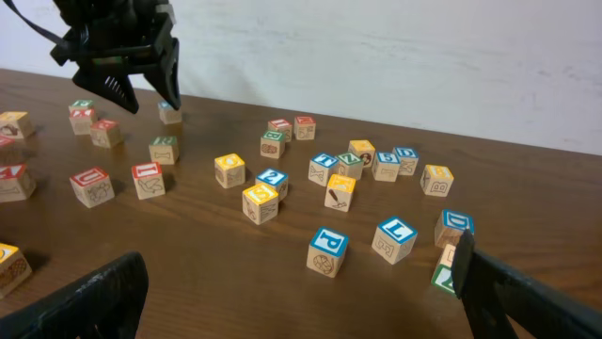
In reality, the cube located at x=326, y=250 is 3.3 cm wide.
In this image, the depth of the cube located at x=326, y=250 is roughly 27.9 cm.
